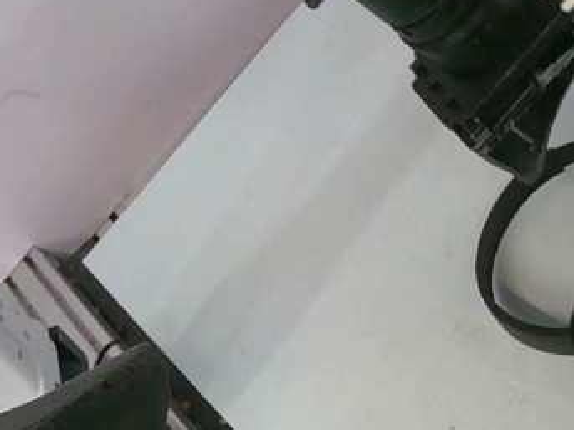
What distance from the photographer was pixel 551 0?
359mm

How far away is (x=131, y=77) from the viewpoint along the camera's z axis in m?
0.792

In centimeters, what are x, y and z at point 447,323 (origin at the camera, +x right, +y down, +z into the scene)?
(11.4, 7.7, 49.6)

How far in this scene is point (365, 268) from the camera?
1.831 feet

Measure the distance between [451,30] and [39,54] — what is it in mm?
489

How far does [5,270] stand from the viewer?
2.636 ft

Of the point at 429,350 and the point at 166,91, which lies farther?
the point at 166,91

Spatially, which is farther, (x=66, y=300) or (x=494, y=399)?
(x=66, y=300)

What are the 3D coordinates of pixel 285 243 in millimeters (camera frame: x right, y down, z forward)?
(1, 25, 618)

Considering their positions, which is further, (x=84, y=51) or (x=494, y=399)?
(x=84, y=51)

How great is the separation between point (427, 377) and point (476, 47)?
23.0cm

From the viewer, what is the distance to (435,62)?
1.269 feet

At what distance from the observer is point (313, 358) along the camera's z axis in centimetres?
54.3

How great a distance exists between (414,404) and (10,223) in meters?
0.492

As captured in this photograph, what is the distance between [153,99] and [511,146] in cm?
48.7

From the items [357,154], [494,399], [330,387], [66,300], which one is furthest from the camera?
[66,300]

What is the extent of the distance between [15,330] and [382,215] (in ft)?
0.917

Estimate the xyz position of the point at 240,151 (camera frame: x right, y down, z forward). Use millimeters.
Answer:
(-42, -59, 708)

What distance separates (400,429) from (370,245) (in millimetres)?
153

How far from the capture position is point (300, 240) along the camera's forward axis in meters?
0.611

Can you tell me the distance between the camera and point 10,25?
0.706 meters

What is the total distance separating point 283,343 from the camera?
0.565 m

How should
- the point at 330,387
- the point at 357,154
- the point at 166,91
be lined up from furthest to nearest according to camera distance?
the point at 166,91
the point at 357,154
the point at 330,387
